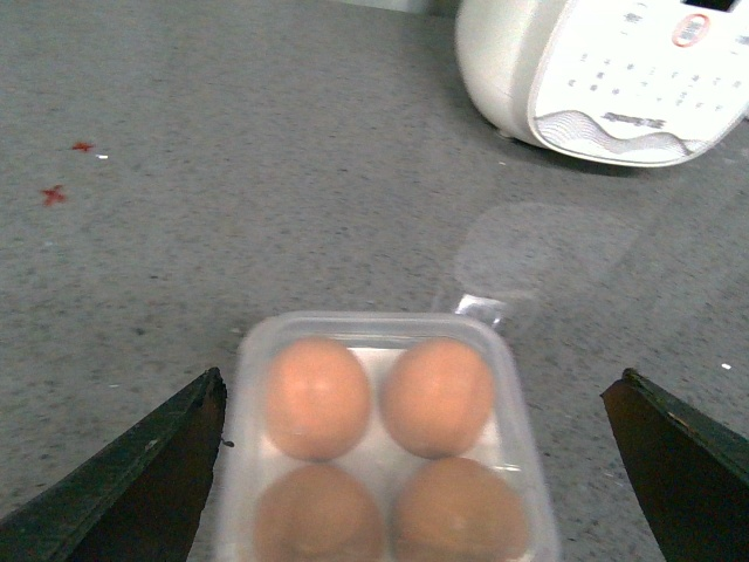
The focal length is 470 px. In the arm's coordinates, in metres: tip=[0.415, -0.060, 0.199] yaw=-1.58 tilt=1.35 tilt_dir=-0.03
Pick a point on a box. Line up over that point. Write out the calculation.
Box: pixel (515, 399)
Where the gripper would land: (379, 495)
Offset right in the picture ≈ 0.056 m
Offset up in the picture ≈ 0.046 m
Picture right, in the arm's axes = (cos(yaw), sin(yaw)) = (cos(-1.58), sin(-1.58)) = (-0.009, -1.000)
Picture up, in the arm's axes = (-sin(yaw), cos(yaw)) = (1.000, -0.009)
Move = offset right × picture right + offset up × picture up = 0.056 × (-0.009, -1.000) + 0.046 × (1.000, -0.009) = (0.045, -0.056) m
New position = tip + move = (0.415, -0.060) + (0.045, -0.056) = (0.460, -0.116) m
Distance to move = √(0.045² + (-0.056)²) = 0.072 m
Lined up before the move (within 0.02 m)? 0.072 ≥ 0.02, so no
